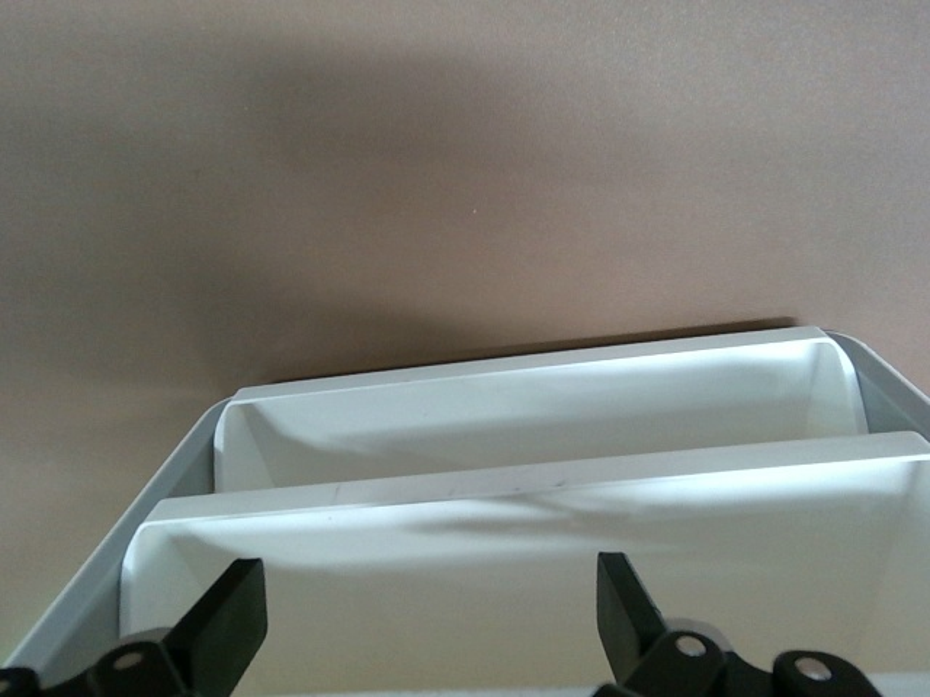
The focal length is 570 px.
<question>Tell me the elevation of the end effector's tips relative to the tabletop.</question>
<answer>I'd estimate 10.5 cm.</answer>
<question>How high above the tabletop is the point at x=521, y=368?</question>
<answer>It's 1.8 cm up.</answer>
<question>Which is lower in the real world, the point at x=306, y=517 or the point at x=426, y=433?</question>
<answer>The point at x=426, y=433 is lower.</answer>
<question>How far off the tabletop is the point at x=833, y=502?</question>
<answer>It's 9.0 cm up.</answer>
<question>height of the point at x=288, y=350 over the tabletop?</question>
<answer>It's 0.0 cm up.</answer>
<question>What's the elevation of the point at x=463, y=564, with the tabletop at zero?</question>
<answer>Its height is 9.3 cm.</answer>
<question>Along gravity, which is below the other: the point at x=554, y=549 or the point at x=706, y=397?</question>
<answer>It's the point at x=706, y=397.</answer>
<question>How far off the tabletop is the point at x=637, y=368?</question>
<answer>Its height is 2.0 cm.</answer>
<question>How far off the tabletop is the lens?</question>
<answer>It's 21.4 cm up.</answer>
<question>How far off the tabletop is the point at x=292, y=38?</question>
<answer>Its height is 0.0 cm.</answer>
